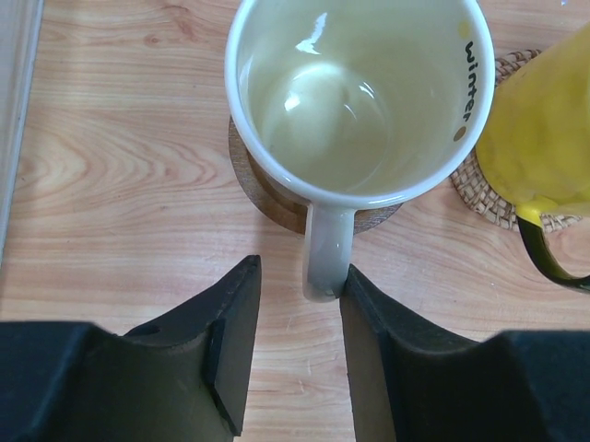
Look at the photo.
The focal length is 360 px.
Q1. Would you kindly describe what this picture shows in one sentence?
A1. A gripper's two dark fingers are positioned on either side of the handle of a pale mug on a round coaster, with a yellow mug on a woven coaster to the right.

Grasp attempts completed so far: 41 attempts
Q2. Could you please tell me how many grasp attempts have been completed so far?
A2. So far, 41 grasp attempts have been completed.

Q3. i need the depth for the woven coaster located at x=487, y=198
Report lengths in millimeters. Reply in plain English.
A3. In camera coordinates, the woven coaster located at x=487, y=198 has a depth of 209 mm.

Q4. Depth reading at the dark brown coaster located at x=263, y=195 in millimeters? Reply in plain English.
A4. The distance from the camera to the dark brown coaster located at x=263, y=195 is 197 mm.

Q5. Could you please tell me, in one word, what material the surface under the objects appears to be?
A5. Wood

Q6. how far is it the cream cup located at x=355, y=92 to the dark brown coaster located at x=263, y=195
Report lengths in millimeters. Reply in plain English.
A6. The Euclidean distance from the cream cup located at x=355, y=92 to the dark brown coaster located at x=263, y=195 measures 72 mm.

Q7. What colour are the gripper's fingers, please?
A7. Dark grey or black

